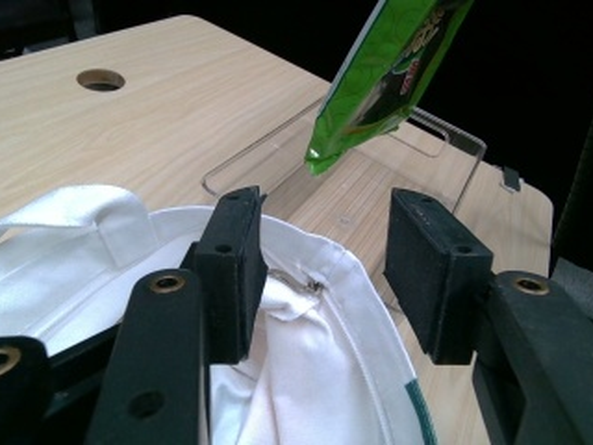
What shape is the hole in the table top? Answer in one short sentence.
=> The hole in the table top is round.
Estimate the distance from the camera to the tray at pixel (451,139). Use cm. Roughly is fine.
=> 43 cm.
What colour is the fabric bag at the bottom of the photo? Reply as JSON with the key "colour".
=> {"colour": "white"}
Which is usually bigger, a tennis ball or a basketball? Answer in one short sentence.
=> A basketball is usually bigger than a tennis ball.
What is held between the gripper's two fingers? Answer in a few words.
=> Nothing, the fingers are open.
